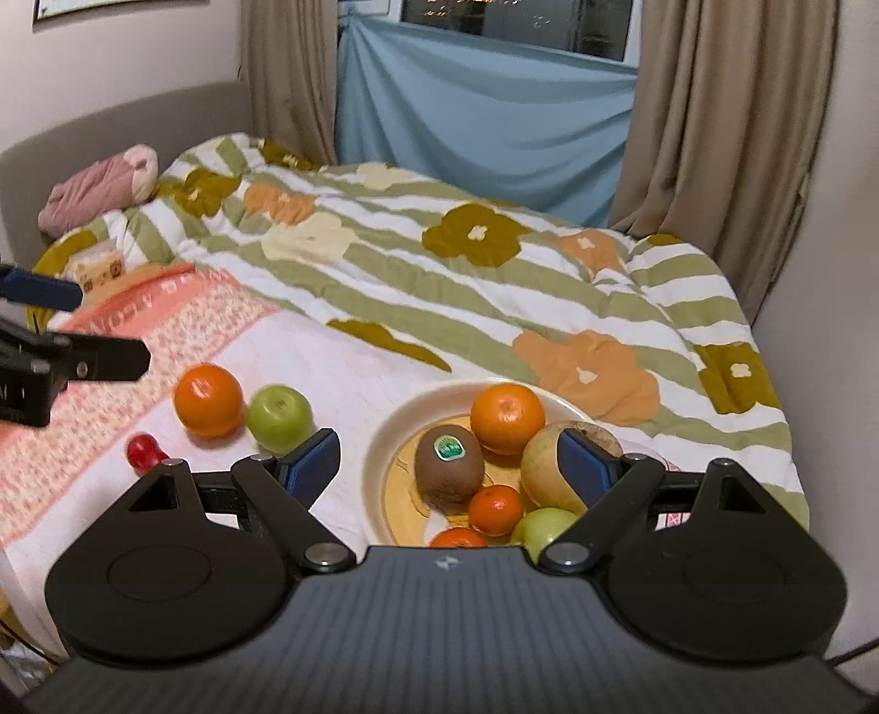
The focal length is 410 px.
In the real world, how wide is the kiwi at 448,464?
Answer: Around 4.8 cm.
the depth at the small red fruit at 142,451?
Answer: Around 24.9 cm.
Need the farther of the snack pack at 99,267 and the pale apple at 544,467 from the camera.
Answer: The snack pack.
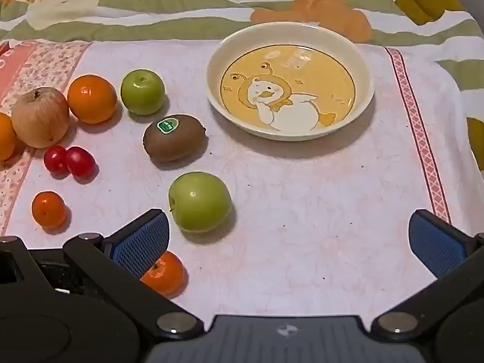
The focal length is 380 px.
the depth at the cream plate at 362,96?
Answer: Around 43.2 cm.
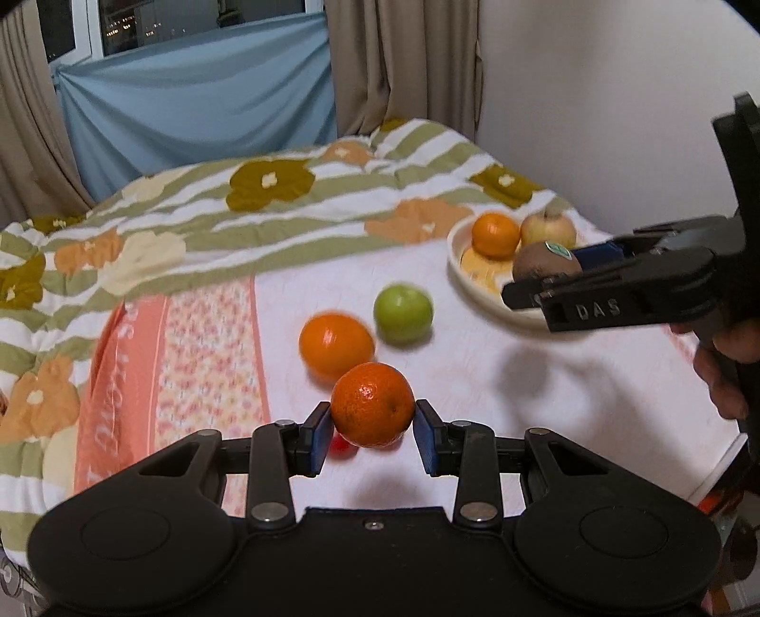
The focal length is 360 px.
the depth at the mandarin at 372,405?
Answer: Around 13.2 cm.
